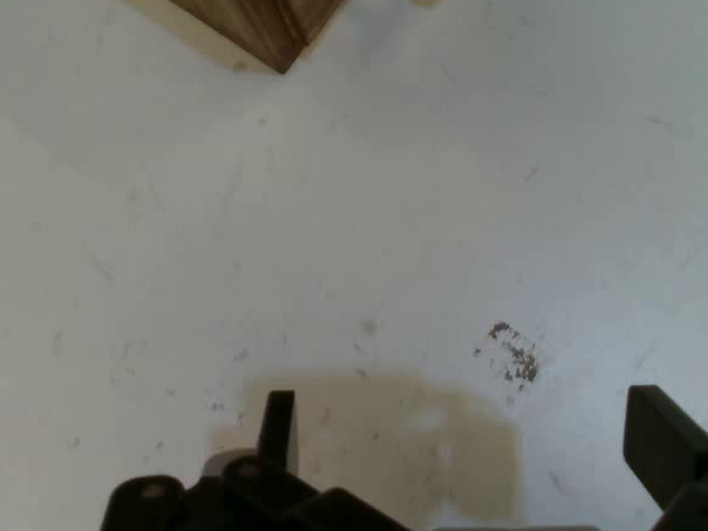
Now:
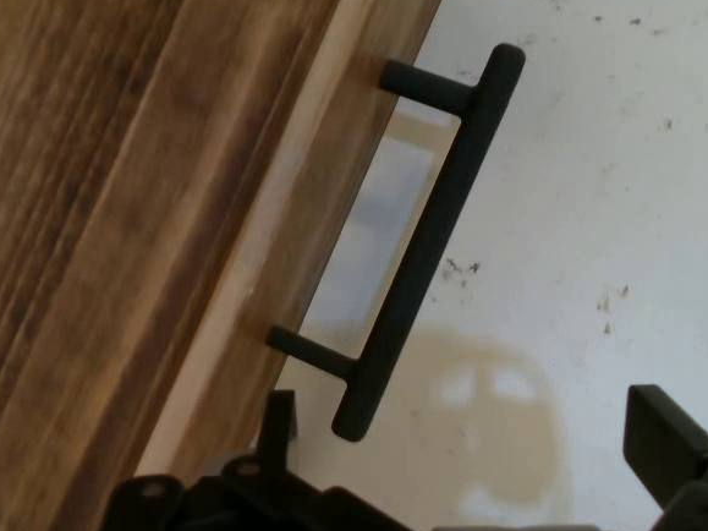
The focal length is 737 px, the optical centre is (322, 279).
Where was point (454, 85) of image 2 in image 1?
out of view
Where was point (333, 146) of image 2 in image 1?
out of view
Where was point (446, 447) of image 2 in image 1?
[509, 33]
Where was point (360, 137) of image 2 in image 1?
out of view
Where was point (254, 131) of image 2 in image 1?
out of view
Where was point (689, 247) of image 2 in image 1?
out of view
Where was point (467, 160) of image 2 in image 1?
out of view
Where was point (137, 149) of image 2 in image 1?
out of view
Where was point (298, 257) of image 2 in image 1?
out of view
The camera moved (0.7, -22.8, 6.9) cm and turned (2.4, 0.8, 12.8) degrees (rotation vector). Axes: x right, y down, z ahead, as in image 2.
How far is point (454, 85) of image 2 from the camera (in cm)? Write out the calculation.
Match in image 1: out of view, so can't triangulate
Estimated depth ≈ 32.2 cm
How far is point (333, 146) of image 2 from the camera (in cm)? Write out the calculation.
Match in image 1: out of view, so can't triangulate
Estimated depth ≈ 30.3 cm
